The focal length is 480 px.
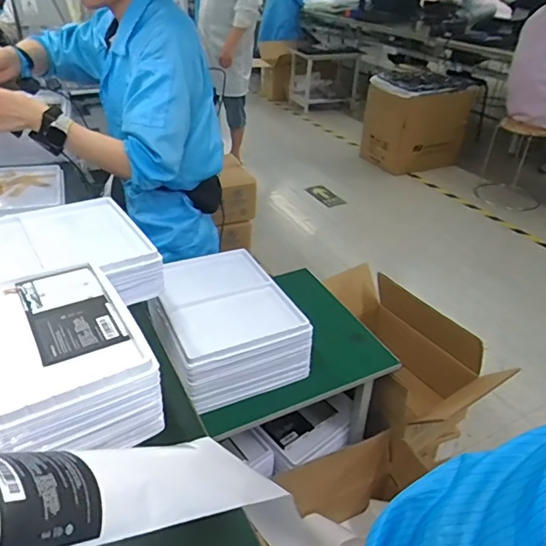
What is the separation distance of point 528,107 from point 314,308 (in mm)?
1997

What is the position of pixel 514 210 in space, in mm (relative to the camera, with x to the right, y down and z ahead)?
(1327, -344, 2616)

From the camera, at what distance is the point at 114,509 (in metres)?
0.338

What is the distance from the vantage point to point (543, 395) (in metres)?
1.638

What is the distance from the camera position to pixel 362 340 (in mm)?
1027

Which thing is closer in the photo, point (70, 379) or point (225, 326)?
point (70, 379)

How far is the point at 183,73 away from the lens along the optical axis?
3.114ft

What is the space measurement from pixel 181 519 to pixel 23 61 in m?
1.050

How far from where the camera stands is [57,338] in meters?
0.526

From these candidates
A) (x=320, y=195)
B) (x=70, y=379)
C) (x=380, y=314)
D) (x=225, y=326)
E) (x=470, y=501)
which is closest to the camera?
(x=470, y=501)

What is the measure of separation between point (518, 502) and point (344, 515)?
0.926m

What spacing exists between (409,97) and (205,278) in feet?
6.765

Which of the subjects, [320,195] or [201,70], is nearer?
[201,70]

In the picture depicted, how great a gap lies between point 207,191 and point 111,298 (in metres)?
0.705

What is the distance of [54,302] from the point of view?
57.6cm

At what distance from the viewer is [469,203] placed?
2631mm

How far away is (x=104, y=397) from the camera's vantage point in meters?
0.484

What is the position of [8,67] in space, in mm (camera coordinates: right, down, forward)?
(-563, -438, 1012)

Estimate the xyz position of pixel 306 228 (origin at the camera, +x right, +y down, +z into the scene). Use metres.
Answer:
(0.184, -0.247, 2.639)

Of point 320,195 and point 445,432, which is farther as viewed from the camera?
point 320,195

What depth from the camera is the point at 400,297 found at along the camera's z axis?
1.252 metres

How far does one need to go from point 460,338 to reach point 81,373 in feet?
3.033

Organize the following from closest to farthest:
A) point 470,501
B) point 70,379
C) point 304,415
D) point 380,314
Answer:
point 470,501, point 70,379, point 304,415, point 380,314
